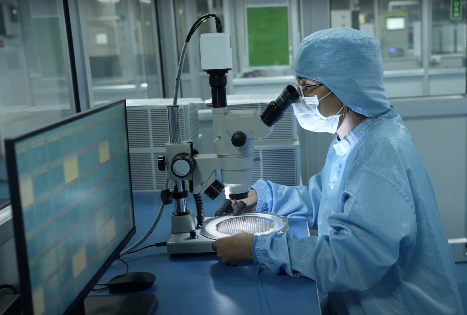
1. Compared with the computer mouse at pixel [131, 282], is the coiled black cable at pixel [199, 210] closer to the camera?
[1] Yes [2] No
2
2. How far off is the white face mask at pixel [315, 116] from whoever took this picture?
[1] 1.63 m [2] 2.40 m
1
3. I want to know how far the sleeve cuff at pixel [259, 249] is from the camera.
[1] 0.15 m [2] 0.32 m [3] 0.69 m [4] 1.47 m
4
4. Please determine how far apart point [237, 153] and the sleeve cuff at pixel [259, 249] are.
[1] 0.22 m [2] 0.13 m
1
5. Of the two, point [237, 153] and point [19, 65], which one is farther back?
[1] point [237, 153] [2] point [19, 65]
2
